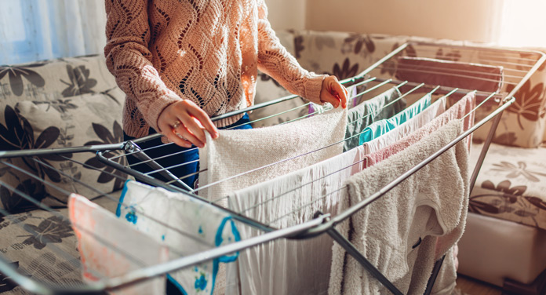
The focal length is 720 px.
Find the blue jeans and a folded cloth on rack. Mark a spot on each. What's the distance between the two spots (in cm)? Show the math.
Blue jeans: pixel (175, 158), depth: about 218.6 cm
Folded cloth on rack: pixel (267, 152), depth: about 200.5 cm
Gap across the image: about 27.9 cm
Depth gap = 218.6 - 200.5 = 18.1 cm
Straight-line distance = sqrt(gap across the image^2 + depth gap^2) = sqrt(27.9^2 + 18.1^2) = 33.3 cm
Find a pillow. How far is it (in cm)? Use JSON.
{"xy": [74, 133], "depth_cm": 301.9}
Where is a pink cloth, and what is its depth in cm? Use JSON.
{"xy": [429, 129], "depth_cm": 227.0}
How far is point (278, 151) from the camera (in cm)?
202.4
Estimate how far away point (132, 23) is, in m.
1.992
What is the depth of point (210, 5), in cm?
207.1
